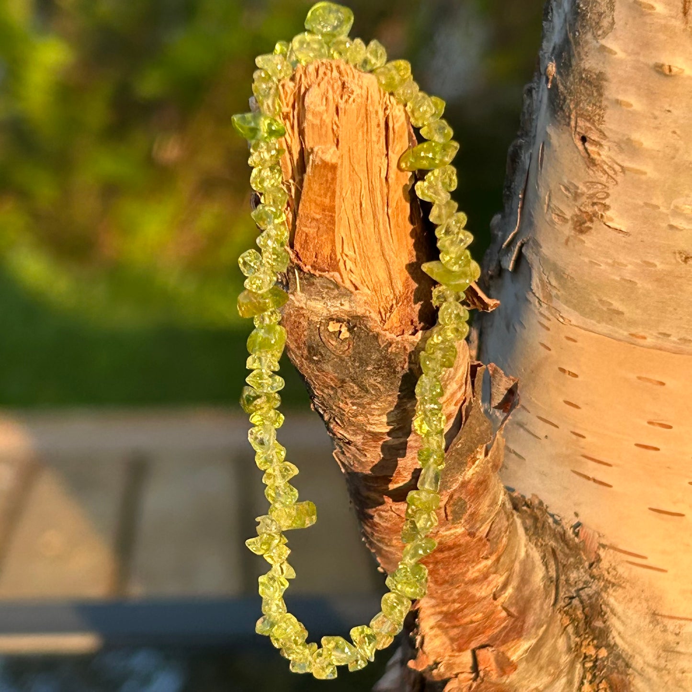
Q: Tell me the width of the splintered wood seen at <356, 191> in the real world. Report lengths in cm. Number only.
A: 1.6
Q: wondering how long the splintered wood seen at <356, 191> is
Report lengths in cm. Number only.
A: 3.6
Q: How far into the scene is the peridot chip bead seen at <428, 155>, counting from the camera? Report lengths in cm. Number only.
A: 15.4
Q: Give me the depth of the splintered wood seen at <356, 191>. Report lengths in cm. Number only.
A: 15.4
